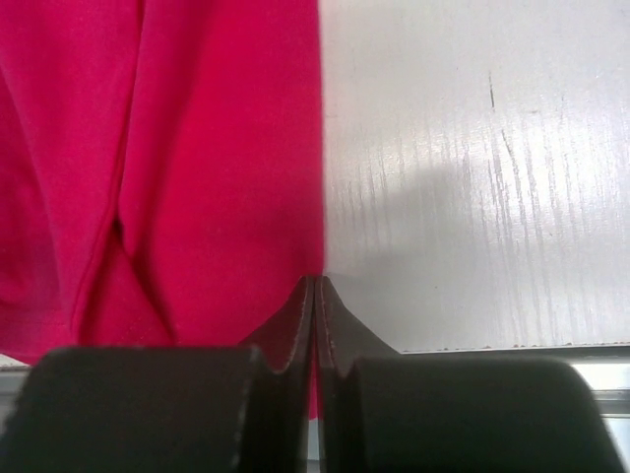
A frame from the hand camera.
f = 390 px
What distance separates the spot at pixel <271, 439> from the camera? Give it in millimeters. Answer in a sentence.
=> The estimated depth of the spot at pixel <271, 439> from the camera is 46 millimeters.
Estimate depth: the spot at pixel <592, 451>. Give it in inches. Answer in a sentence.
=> From where the picture was taken, the spot at pixel <592, 451> is about 1.1 inches away.
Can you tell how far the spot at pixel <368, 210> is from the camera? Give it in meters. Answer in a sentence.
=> Relative to the camera, the spot at pixel <368, 210> sits at a depth of 0.150 meters.
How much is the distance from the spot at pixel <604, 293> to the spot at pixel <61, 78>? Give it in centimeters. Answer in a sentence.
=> The spot at pixel <604, 293> and the spot at pixel <61, 78> sit about 24.4 centimeters from each other.
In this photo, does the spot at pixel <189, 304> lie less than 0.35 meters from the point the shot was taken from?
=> Yes.
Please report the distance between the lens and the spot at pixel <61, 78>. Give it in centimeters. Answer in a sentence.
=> The spot at pixel <61, 78> sits 18.0 centimeters from the camera.
